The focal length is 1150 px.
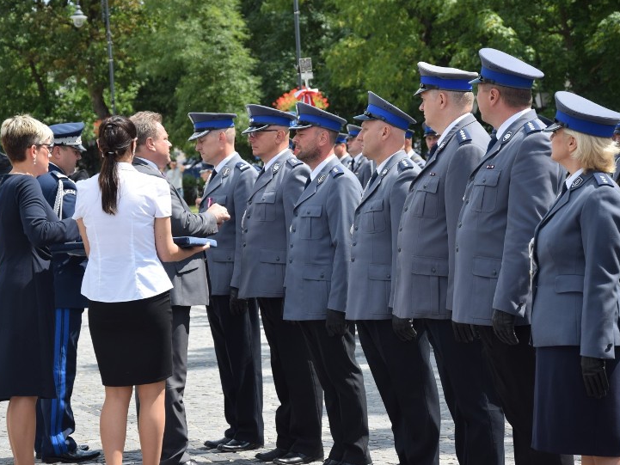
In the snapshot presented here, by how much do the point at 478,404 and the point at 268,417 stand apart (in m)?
3.10

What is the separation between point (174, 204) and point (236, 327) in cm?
148

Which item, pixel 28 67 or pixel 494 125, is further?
pixel 28 67

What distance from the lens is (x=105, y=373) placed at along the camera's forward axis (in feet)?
19.0

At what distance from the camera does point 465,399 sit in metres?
5.59

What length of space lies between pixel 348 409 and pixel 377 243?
1023mm

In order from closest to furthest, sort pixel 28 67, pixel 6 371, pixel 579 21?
pixel 6 371, pixel 579 21, pixel 28 67

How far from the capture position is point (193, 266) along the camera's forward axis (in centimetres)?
694

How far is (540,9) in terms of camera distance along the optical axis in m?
22.2

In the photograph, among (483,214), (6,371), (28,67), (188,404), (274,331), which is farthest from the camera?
(28,67)

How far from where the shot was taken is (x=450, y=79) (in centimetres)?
589

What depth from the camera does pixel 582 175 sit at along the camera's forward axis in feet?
15.8

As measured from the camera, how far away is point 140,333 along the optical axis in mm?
5705

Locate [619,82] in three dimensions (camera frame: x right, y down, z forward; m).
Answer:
(5.70, -2.77, 21.32)

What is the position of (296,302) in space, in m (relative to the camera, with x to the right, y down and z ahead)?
(-0.08, 0.42, 6.87)

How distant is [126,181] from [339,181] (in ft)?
5.12

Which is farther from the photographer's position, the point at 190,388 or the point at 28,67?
the point at 28,67

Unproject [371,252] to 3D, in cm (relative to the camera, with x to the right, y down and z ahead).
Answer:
(34, 11, 633)

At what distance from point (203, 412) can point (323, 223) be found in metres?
2.38

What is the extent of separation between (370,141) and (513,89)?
1.20 m

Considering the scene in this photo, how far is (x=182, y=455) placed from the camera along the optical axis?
676 centimetres

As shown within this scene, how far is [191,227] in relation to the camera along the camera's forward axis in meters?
6.32

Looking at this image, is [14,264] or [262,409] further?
[262,409]
